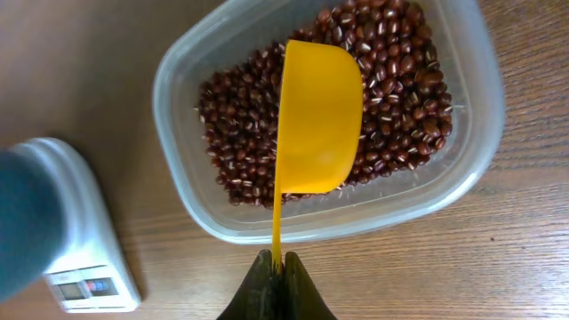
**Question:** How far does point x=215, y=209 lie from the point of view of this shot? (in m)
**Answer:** Approximately 0.171 m.

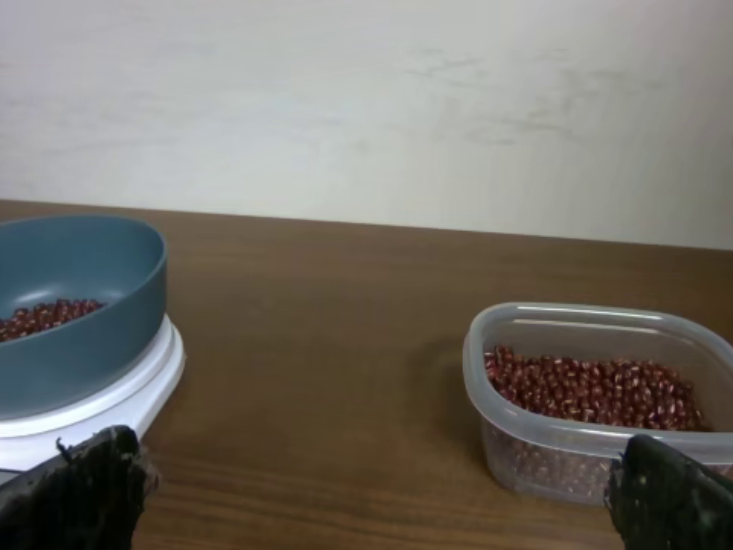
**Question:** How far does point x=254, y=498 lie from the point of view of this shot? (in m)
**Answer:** Approximately 0.286 m.

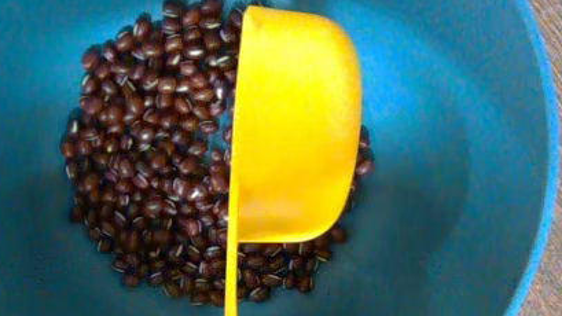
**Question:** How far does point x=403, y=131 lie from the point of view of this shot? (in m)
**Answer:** Approximately 0.162 m.

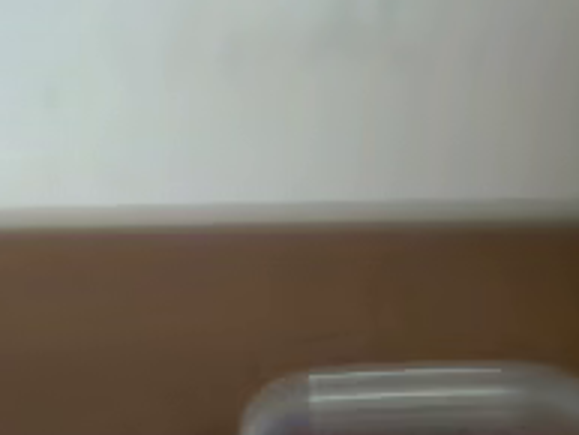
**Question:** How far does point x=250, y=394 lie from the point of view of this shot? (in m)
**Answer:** Approximately 0.536 m.

